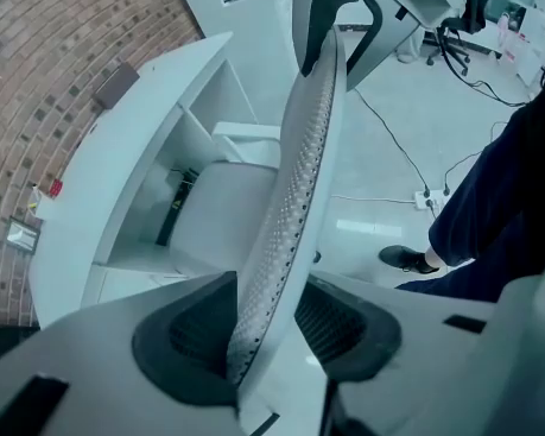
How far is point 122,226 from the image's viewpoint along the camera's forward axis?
71.2cm

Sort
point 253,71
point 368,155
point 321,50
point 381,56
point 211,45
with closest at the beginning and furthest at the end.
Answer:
1. point 381,56
2. point 321,50
3. point 211,45
4. point 368,155
5. point 253,71

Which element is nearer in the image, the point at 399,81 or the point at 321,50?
the point at 321,50

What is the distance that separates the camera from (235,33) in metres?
0.788

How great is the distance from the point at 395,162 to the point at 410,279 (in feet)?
1.994

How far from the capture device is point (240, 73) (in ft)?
3.642

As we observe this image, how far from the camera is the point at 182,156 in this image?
832mm

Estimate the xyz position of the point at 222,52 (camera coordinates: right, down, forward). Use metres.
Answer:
(-0.176, -0.586, 0.460)

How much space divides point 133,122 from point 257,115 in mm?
1010

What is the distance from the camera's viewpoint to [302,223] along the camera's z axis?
10.2 cm

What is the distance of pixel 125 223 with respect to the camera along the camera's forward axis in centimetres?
72.3

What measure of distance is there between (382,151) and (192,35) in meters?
1.498

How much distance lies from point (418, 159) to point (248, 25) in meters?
1.319

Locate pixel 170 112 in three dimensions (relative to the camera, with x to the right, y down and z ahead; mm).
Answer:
(-257, -258, 357)

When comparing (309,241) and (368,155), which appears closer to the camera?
(309,241)

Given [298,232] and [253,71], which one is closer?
[298,232]

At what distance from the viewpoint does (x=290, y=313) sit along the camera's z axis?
0.089 meters

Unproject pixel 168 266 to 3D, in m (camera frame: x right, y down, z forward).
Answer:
(-0.401, 0.202, 0.638)

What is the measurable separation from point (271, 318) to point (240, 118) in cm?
97.1

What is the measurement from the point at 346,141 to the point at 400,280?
2.594ft

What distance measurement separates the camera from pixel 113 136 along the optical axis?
39.8cm

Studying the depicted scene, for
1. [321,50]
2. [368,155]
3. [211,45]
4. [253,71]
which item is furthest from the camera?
[253,71]

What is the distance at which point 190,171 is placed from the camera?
1.018 m
